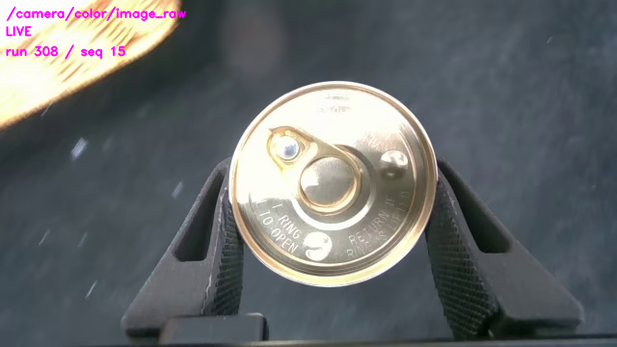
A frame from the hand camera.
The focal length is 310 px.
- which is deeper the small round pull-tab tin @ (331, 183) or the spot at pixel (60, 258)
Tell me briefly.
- The spot at pixel (60, 258) is the more distant one.
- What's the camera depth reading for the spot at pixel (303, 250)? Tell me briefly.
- About 97 mm from the camera.
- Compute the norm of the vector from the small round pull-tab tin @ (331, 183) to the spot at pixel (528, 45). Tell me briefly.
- Straight line: 216 mm.
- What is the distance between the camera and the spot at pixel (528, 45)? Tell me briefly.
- About 220 mm from the camera.
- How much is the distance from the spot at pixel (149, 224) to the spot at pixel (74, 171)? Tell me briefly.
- 50 mm
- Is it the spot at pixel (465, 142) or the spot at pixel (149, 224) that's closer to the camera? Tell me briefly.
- The spot at pixel (149, 224), it seems.
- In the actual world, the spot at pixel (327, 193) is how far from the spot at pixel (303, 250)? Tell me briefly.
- Approximately 19 mm.
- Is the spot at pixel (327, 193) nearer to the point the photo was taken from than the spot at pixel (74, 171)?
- Yes.
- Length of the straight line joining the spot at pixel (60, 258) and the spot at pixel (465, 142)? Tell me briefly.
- About 262 mm.
